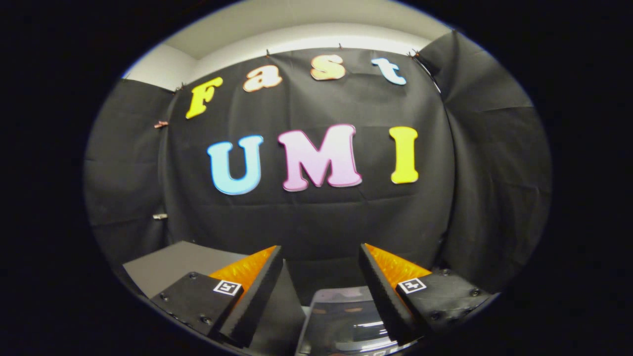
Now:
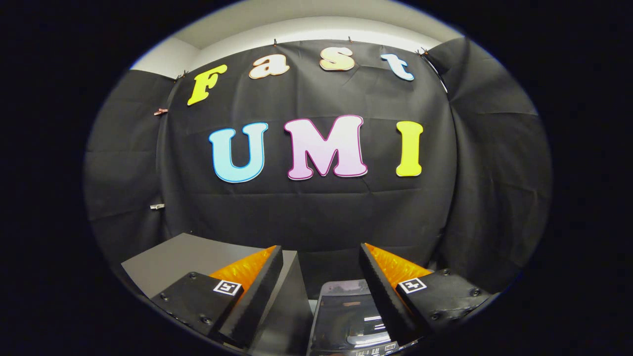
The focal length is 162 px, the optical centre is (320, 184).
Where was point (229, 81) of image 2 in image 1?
[225, 94]
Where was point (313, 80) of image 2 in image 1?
[305, 90]
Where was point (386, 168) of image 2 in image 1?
[381, 176]
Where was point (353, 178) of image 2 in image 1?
[348, 187]
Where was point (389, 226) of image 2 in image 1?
[388, 234]
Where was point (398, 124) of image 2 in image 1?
[391, 131]
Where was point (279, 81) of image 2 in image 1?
[272, 93]
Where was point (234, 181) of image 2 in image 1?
[232, 193]
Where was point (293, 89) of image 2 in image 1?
[286, 100]
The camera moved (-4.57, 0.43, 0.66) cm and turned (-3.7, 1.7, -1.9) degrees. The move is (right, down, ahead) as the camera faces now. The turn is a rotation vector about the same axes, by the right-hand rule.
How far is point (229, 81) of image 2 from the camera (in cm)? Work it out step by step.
Same point in image 1: (225, 94)
Lens distortion: too large to triangulate
Depth by eye ≈ 65.4 cm
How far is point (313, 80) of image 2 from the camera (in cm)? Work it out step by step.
Same point in image 1: (305, 90)
Lens distortion: too large to triangulate
Depth by eye ≈ 64.6 cm
